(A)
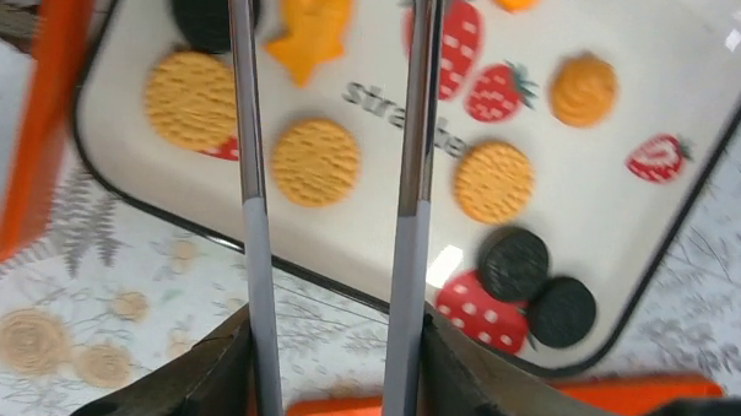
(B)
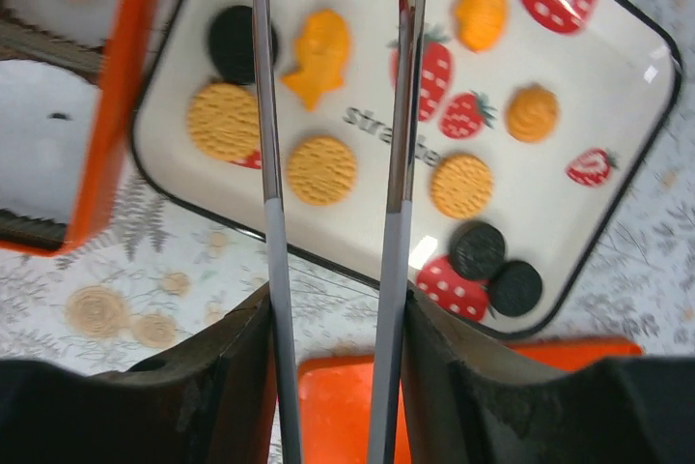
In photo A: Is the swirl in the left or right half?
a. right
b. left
a

